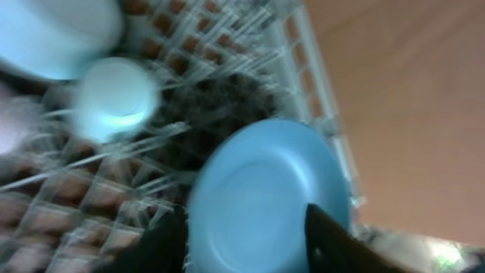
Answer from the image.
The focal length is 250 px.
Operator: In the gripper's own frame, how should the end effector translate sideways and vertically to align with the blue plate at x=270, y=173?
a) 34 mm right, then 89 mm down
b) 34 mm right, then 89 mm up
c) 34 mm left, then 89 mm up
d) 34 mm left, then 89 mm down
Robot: a
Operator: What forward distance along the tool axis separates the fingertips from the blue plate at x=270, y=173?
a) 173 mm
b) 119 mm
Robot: a
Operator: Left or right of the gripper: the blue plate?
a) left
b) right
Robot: b
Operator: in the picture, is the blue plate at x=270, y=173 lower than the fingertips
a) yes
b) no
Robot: b
